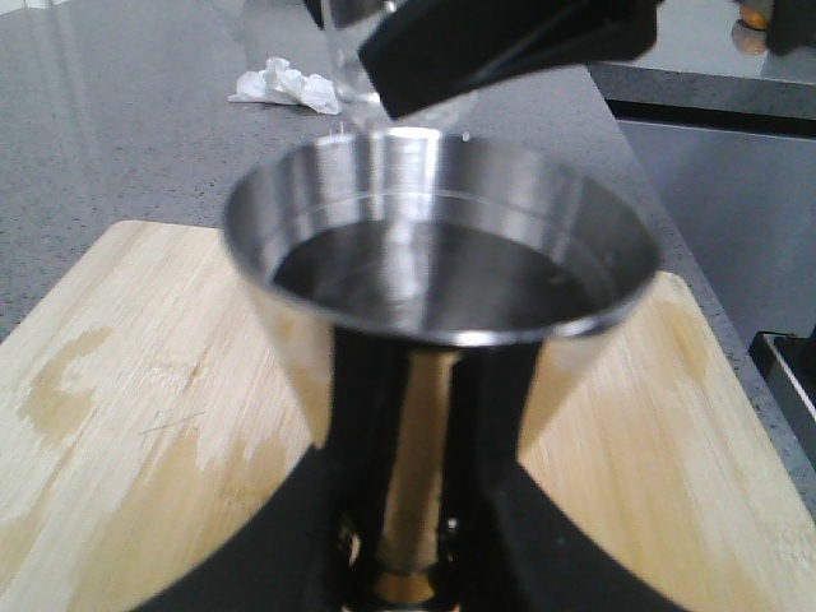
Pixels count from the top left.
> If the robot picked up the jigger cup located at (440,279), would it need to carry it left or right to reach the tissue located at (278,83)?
left
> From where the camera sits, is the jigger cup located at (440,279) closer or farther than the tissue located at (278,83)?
closer
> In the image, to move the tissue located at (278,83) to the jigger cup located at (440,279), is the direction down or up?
down
